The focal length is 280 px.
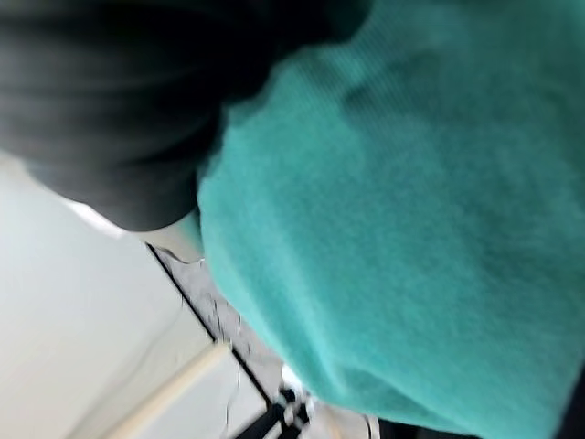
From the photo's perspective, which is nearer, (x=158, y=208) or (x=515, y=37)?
(x=515, y=37)

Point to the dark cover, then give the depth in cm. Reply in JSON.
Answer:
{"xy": [111, 91], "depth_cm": 6.9}

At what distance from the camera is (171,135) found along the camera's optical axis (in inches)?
3.34

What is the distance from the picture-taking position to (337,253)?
0.09 m

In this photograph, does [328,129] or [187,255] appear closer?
[328,129]

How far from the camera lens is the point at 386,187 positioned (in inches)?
3.02

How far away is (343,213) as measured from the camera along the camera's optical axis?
82 millimetres

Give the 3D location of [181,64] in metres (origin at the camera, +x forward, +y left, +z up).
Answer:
(0.069, 0.026, 0.042)

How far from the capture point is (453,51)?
6.3 centimetres

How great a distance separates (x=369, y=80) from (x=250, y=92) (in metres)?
0.03

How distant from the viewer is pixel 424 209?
75 millimetres

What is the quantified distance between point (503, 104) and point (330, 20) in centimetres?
4.6

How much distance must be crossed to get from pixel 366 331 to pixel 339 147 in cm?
5.9

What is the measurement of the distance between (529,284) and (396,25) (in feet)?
0.24

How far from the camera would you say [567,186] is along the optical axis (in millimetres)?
62

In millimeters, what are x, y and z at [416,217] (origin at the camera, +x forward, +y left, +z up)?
(76, -36, 4)

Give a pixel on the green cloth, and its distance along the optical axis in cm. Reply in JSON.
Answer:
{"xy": [411, 230], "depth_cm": 7.7}

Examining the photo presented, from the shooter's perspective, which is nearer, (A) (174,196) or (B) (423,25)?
(B) (423,25)

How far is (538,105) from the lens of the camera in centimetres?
6.1
